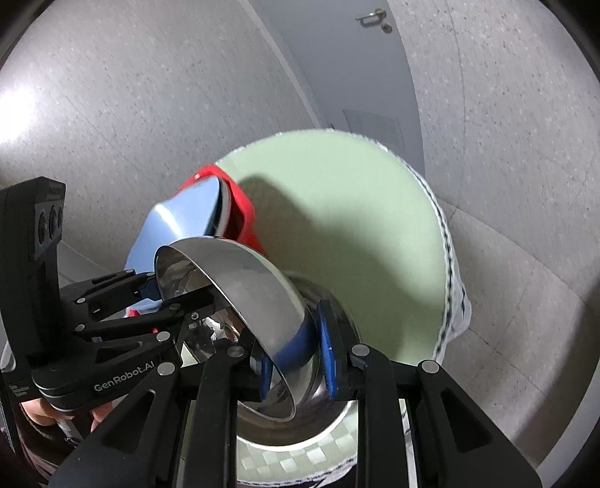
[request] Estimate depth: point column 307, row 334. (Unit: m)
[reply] 0.104
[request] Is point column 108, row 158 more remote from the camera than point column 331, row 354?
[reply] Yep
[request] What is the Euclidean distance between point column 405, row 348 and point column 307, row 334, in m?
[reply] 0.114
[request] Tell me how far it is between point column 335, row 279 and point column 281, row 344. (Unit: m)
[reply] 0.148
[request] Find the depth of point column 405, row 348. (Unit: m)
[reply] 0.165
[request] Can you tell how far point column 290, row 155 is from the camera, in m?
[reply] 0.373
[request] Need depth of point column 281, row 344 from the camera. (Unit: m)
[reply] 0.090
